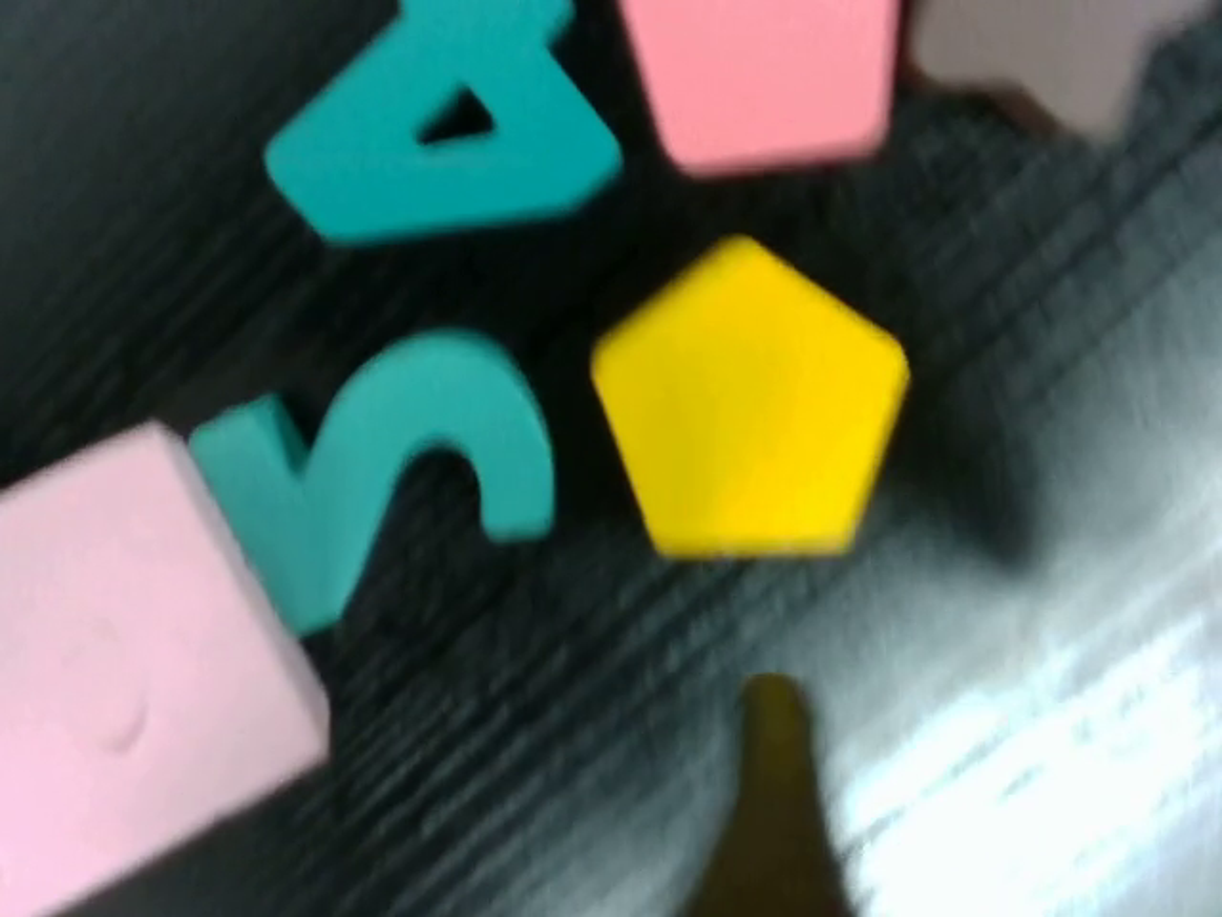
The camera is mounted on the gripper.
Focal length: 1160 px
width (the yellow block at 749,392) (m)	0.035
